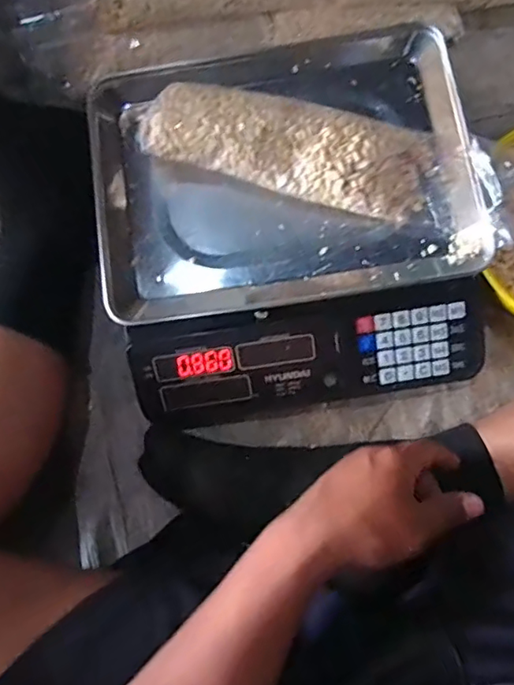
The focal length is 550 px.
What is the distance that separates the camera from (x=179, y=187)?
1.644 ft

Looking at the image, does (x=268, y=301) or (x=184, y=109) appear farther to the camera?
(x=268, y=301)

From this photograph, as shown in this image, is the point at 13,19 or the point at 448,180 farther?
the point at 13,19

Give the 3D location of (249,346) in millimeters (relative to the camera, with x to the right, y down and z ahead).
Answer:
(-7, 3, 496)

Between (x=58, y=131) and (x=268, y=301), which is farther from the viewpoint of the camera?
(x=58, y=131)

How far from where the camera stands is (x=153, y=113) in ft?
1.467

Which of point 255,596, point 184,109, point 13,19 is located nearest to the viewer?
point 255,596

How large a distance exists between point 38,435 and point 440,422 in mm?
383

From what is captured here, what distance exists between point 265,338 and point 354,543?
0.192m

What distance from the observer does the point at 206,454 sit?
0.495 m

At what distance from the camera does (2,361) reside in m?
0.463

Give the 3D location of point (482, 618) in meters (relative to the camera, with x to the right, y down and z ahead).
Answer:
(0.162, 0.198, 0.406)

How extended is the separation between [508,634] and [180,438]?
29.3 cm

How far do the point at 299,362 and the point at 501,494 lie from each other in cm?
19.8

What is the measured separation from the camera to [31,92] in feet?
1.822

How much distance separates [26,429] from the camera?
491mm

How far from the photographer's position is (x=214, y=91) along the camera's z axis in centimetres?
44.7

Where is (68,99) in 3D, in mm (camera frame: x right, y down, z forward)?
(-202, -260, 574)

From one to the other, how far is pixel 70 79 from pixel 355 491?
503mm

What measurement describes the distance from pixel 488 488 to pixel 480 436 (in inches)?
1.95

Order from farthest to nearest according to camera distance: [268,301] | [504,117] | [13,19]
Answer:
1. [504,117]
2. [13,19]
3. [268,301]

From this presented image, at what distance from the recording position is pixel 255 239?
486 millimetres

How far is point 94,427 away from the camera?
0.538 meters
